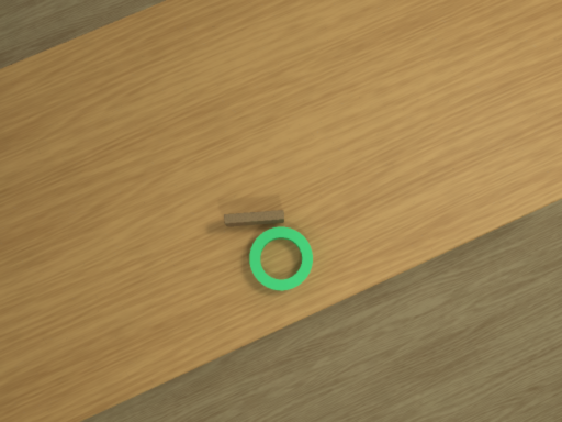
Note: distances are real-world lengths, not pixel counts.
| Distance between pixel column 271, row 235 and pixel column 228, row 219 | 84 mm |
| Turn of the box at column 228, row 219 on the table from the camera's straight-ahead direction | 86° |
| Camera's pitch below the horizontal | 81° |
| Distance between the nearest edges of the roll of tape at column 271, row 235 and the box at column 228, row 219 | 10 mm |
